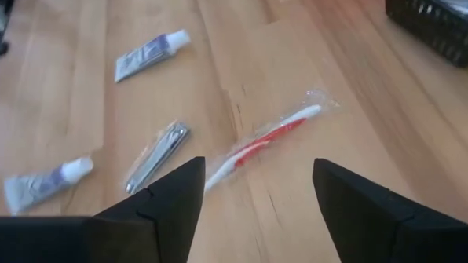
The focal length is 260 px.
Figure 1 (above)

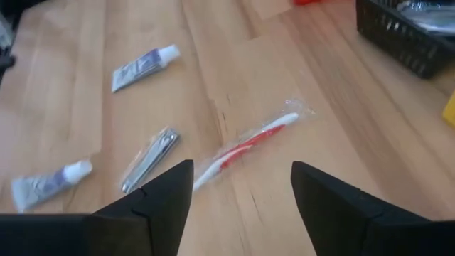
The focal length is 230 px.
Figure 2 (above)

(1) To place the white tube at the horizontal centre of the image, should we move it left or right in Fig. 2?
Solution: Right
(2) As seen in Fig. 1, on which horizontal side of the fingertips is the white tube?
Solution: Left
